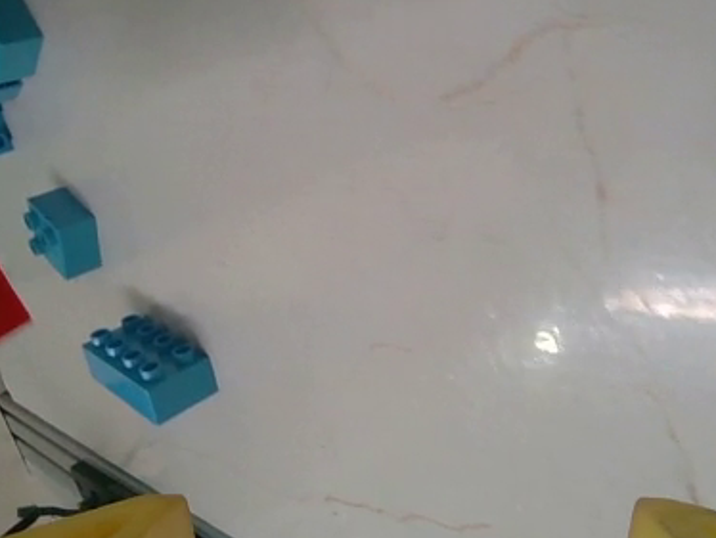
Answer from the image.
Query: Which way should I slide the crop box to centre the blue lego seen at [156, 368], right or left?
Result: left
Query: Swinging the camera left or right would put the blue lego seen at [156, 368] farther from the centre of view. Which is it?
Result: right
